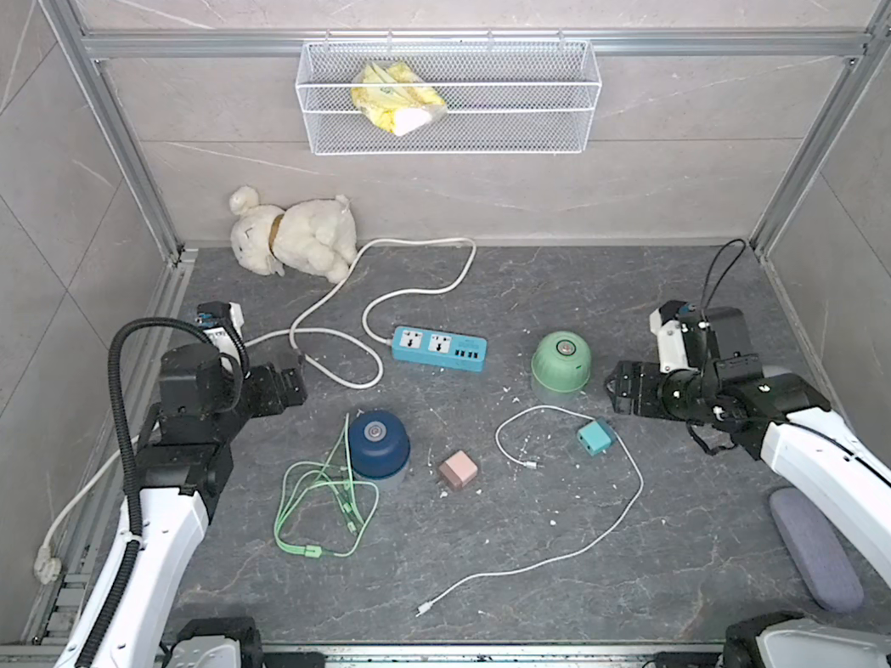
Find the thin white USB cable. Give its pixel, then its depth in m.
(628, 454), 0.945 m
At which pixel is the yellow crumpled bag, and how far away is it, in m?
(395, 96), 0.865 m
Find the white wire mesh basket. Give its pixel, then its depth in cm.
(535, 89), 92.9 cm
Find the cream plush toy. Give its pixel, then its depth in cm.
(324, 230), 111.2 cm
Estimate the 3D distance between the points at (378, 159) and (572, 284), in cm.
43.0
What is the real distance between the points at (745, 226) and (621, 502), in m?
0.673
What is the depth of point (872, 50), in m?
0.935
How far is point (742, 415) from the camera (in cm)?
58.8
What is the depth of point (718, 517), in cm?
88.7
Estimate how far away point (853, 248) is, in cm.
101.2
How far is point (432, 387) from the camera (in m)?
1.027
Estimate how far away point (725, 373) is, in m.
0.639
